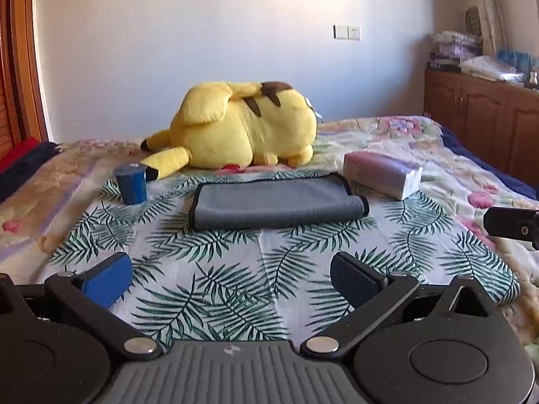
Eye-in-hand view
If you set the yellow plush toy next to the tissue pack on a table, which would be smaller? tissue pack
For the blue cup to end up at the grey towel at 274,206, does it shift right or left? right
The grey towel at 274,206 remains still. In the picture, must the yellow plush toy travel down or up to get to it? down
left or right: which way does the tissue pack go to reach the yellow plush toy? left
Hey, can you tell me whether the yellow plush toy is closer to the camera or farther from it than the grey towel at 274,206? farther
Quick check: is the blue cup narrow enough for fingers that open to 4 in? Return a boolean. True
